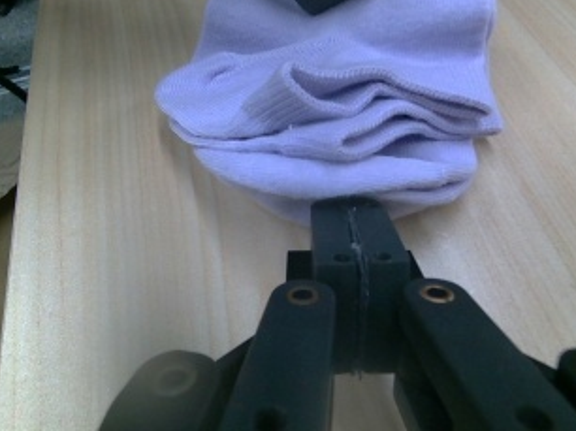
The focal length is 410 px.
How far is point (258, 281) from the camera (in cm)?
11.1
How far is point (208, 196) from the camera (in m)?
0.126
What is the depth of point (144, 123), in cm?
14.2
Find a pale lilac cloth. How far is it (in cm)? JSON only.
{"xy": [326, 106], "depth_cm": 9.1}
